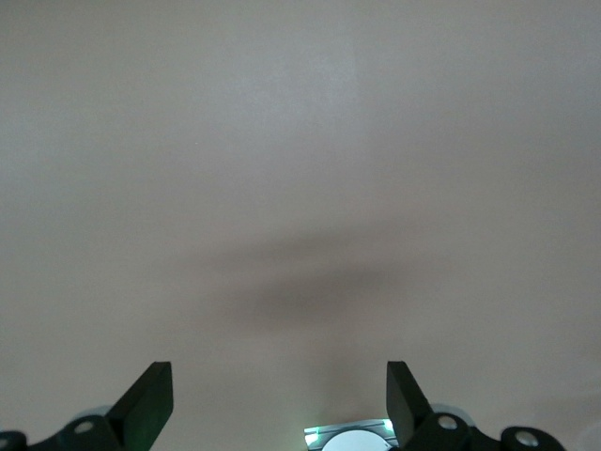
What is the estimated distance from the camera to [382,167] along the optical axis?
23.46 inches

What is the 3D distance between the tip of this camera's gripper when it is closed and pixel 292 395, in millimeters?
582

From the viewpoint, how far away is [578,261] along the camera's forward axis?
0.631m

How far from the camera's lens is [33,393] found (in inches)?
27.03

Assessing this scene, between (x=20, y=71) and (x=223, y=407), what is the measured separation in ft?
2.187

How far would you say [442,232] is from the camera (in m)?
0.619

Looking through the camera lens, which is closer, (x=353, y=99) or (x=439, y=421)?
(x=439, y=421)

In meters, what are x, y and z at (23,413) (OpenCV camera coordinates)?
(-0.537, 0.354, 0.696)

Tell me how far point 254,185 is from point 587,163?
55.0 cm

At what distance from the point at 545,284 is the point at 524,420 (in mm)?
281

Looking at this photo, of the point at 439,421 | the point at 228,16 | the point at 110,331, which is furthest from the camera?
the point at 110,331

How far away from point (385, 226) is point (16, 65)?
0.638 m

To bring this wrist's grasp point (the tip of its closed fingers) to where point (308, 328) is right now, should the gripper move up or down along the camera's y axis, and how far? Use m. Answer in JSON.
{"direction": "down", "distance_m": 0.116}

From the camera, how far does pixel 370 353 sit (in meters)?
0.669

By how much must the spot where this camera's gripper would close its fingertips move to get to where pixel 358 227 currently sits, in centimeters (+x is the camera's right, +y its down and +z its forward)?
(10.3, -6.5, 45.3)

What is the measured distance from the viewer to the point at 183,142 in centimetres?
58.7

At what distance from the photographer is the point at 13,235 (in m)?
0.620

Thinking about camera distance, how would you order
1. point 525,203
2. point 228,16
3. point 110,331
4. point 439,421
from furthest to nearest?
point 110,331, point 525,203, point 228,16, point 439,421

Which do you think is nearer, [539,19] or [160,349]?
[539,19]

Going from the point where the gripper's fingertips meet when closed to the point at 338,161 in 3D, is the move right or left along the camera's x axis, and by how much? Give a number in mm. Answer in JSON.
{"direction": "right", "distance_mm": 67}

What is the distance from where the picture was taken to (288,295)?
25.37 inches

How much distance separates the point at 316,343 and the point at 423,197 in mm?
320

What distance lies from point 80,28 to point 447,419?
68.9cm

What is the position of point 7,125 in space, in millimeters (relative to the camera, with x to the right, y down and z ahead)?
(-475, -167, 580)

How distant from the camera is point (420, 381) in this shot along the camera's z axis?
682mm

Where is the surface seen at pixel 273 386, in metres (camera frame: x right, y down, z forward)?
(-0.056, 0.296, 0.684)

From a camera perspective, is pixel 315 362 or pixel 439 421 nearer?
pixel 439 421
